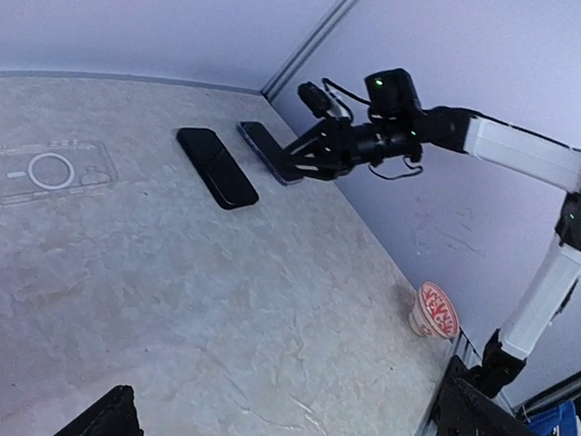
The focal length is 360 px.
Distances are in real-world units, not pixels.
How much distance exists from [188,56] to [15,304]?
0.541 m

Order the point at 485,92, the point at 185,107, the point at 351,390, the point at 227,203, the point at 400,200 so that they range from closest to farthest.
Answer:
1. the point at 351,390
2. the point at 227,203
3. the point at 185,107
4. the point at 485,92
5. the point at 400,200

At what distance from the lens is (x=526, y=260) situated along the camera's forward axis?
639 millimetres

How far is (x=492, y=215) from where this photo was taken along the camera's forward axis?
669mm

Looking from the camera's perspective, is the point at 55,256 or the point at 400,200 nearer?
the point at 55,256

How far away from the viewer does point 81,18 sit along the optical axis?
0.402 m

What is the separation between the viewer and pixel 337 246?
0.611m

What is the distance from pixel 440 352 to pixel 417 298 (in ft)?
0.459

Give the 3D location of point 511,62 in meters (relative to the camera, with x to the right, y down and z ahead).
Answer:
(0.445, -0.315, 0.586)

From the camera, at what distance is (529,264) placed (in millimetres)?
635

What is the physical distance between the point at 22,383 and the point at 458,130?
1.729ft

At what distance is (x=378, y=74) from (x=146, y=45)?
383 millimetres

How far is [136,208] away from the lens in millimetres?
386

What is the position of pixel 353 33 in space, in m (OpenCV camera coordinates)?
(0.148, -0.432, 0.759)

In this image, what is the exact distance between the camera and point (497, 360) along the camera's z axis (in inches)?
18.54

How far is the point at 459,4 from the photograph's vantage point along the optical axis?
2.013 ft

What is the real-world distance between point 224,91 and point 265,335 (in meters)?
0.526

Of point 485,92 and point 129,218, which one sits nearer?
point 129,218

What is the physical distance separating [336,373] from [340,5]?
0.761m

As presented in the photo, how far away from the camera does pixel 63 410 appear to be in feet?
0.686

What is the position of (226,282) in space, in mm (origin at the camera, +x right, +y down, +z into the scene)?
(-73, 74, 404)

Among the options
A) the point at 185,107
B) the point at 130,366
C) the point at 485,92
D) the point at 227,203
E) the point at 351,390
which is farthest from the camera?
the point at 485,92

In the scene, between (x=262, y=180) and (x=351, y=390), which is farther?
(x=262, y=180)
